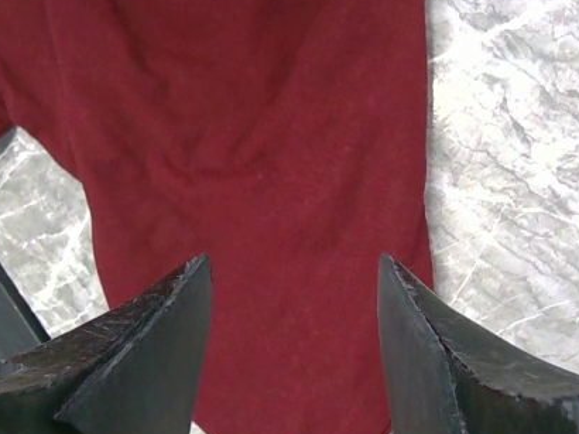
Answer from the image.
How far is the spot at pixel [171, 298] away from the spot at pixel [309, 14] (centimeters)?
About 23.9 centimeters.
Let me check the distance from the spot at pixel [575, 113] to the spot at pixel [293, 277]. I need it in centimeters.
About 17.0 centimeters.
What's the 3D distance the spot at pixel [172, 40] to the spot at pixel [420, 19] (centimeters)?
About 15.2 centimeters.
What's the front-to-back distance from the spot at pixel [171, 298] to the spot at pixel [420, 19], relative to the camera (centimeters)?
About 17.0 centimeters.
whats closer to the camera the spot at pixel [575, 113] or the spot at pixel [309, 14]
The spot at pixel [575, 113].
